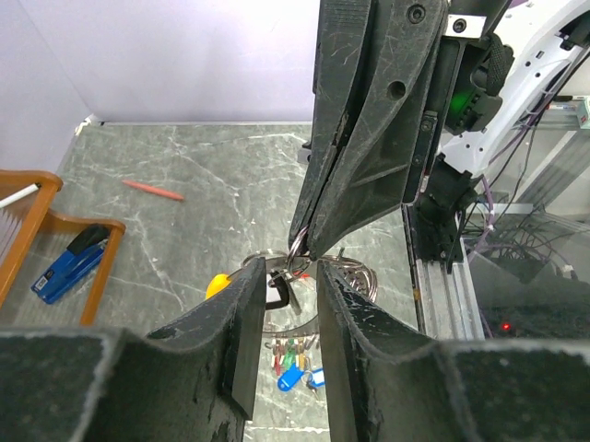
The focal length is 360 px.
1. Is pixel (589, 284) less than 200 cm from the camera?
Yes.
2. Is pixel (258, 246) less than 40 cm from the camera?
No.
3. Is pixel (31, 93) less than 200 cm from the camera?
Yes.
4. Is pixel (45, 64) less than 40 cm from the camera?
No.
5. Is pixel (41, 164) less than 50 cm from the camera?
No.
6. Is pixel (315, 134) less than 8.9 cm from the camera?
No.
